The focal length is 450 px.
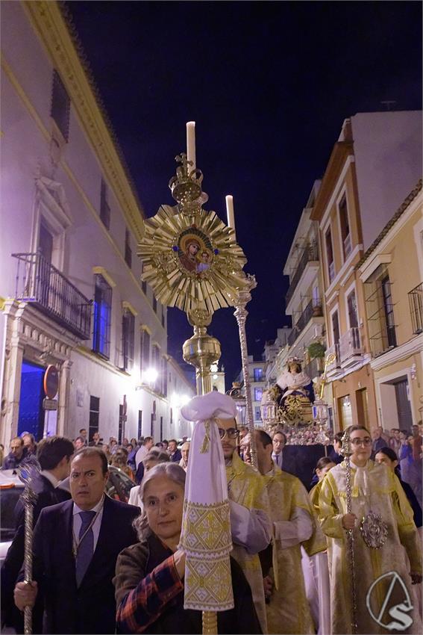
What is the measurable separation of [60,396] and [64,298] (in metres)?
1.86

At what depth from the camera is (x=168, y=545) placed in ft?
5.20

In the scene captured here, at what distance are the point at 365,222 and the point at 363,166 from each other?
1.55 meters

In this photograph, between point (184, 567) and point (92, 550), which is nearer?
point (184, 567)

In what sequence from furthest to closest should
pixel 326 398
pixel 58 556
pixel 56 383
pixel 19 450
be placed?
pixel 326 398, pixel 56 383, pixel 19 450, pixel 58 556

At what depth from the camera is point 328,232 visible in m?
16.2

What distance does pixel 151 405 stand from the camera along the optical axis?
64.3 ft

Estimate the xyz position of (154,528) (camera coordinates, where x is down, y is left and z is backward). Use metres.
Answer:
(0.75, 0.20, -1.59)

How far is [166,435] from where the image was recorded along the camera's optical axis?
25750 millimetres

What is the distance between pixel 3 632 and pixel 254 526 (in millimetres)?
1539

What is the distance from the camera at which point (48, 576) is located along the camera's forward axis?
6.65 ft

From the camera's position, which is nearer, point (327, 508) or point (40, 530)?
point (40, 530)

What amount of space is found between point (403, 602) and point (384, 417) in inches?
373

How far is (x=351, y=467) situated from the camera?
128 inches

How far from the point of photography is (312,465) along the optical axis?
16.0ft

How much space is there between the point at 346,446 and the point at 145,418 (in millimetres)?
15358

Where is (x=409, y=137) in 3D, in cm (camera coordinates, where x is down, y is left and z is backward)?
(-489, -541, -1220)

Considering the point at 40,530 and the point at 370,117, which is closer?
the point at 40,530

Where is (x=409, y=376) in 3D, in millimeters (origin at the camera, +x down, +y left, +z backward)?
(1270, -4233, -9586)

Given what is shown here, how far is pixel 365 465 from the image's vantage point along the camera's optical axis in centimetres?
331

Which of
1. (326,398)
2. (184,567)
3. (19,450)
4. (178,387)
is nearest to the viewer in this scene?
(184,567)

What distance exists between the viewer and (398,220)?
9445mm

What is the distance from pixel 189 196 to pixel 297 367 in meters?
3.72
